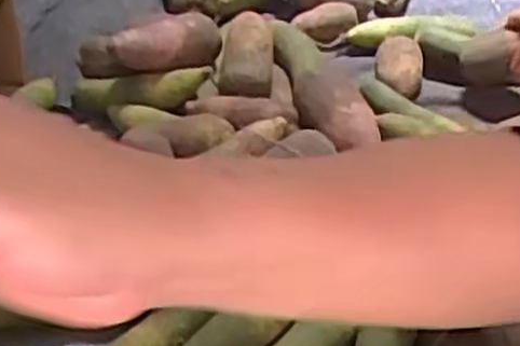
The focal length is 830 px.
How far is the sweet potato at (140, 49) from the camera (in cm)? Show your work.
Edge pixels: (77, 57), (221, 37)
True size ≈ 20.6 cm
Size in pixels = √((221 - 77)² + (57 - 37)²) = 145 px
Distance from the camera = focal length · true size / size in pixels = 830 · 20.6 / 145 = 117.9 cm
